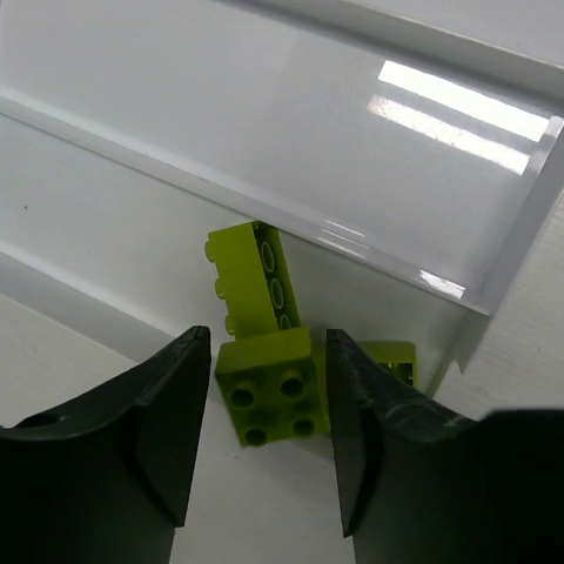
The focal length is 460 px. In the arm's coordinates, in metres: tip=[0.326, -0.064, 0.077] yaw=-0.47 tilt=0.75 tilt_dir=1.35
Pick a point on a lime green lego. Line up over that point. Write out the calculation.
Lime green lego: at (275, 394)
Spot straight below the gripper: (297, 307)
Offset right in the picture ≈ 0.002 m
Offset up in the picture ≈ -0.021 m
Picture right, in the arm's axes = (cos(yaw), sin(yaw)) = (cos(-0.47), sin(-0.47)) = (0.892, -0.453)
Picture up, in the arm's axes = (-sin(yaw), cos(yaw)) = (0.453, 0.892)
Move = offset right × picture right + offset up × picture up = 0.002 × (0.892, -0.453) + (-0.021) × (0.453, 0.892) = (-0.008, -0.020) m
Goal = tip + move = (0.326, -0.064) + (-0.008, -0.020) = (0.318, -0.084) m
Distance to move = √((-0.008)² + (-0.020)²) = 0.022 m
Already lined up (within 0.02 m)? 0.022 ≥ 0.02, so no
